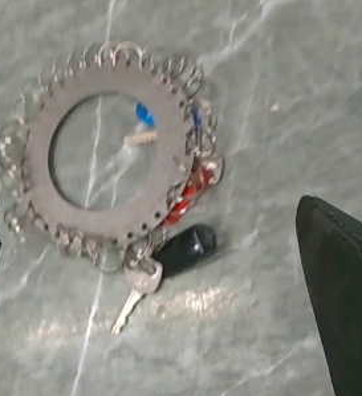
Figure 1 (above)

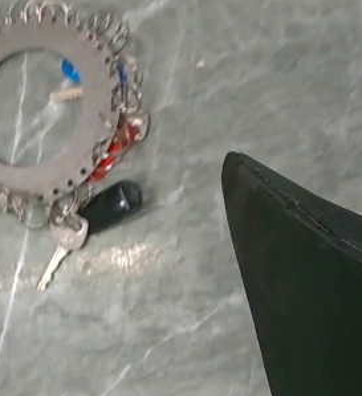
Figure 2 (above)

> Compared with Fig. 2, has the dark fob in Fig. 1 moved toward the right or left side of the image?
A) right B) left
A
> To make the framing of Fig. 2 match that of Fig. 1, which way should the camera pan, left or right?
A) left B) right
A
